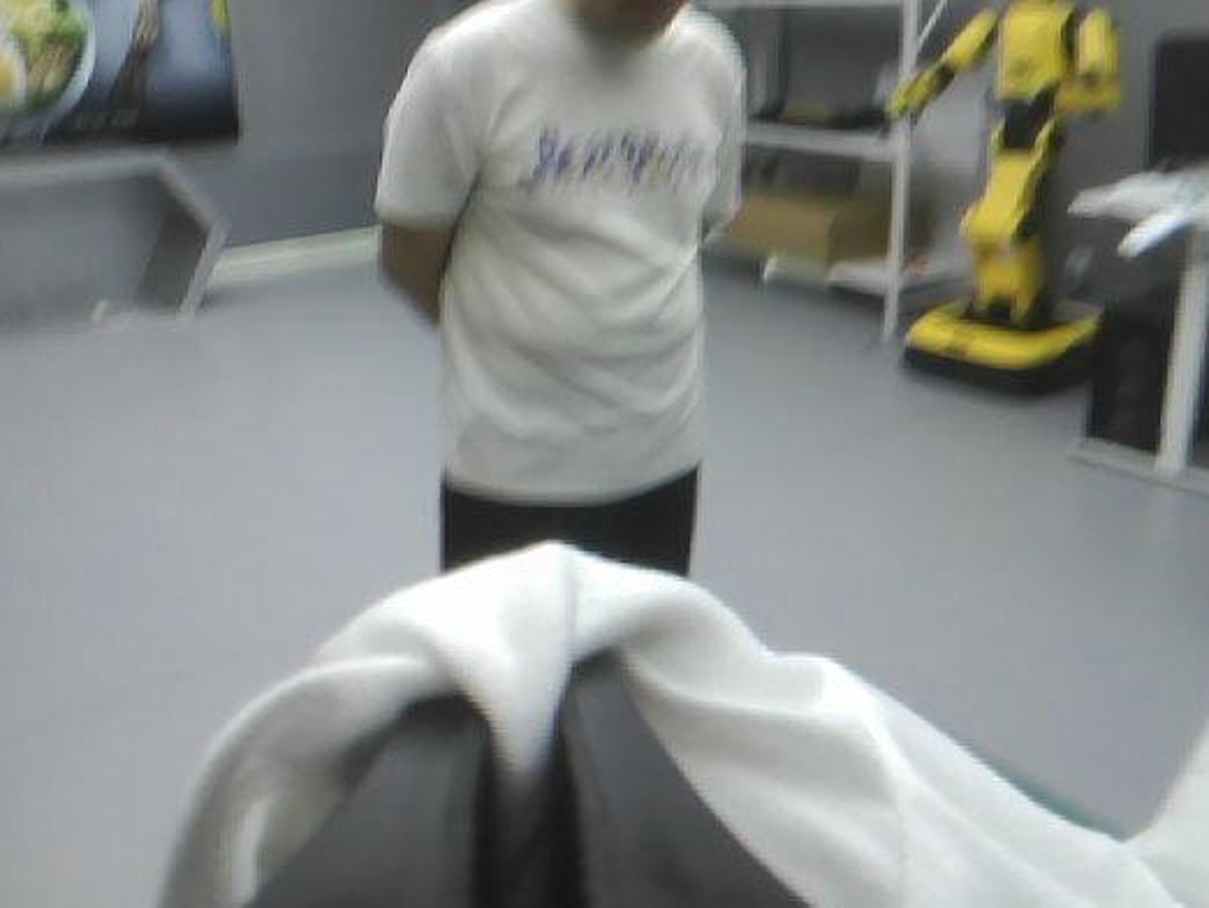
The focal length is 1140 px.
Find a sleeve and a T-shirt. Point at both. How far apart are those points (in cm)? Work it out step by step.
Sleeve: pixel (431, 154), depth: about 136.1 cm
T-shirt: pixel (577, 154), depth: about 134.7 cm
Difference in the image plane: about 17.3 cm
Depth difference = 136.1 - 134.7 = 1.4 cm
Straight-line distance = sqrt(difference in the image plane^2 + depth difference^2) = sqrt(17.3^2 + 1.4^2) = 17.4 cm
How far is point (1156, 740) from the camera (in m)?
2.23
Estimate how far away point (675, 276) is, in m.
1.45
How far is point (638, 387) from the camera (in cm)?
145.9
